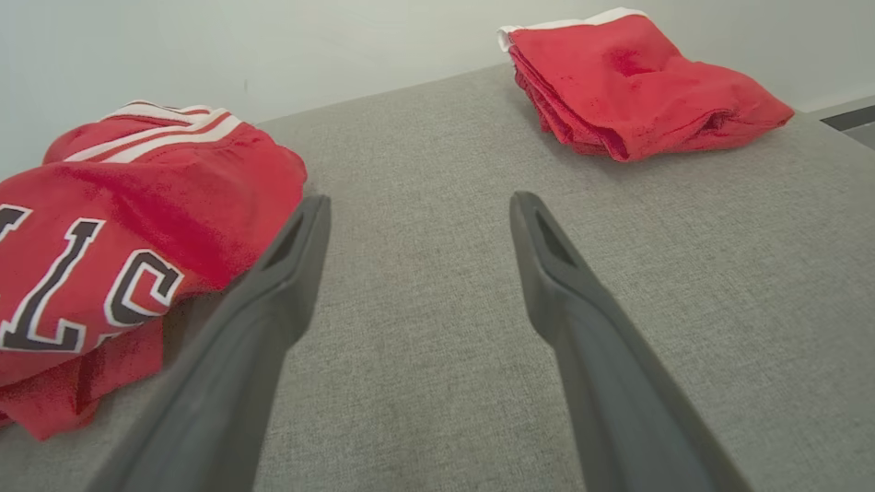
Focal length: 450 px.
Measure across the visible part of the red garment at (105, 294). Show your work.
Real span ≈ 10.4 cm
Opposite edges: (24, 172), (156, 371)
Span in the image = √((156 − 24)² + (371 − 172)²) = 239 px
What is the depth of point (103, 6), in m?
0.51
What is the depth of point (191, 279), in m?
0.18
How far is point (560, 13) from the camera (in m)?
0.59
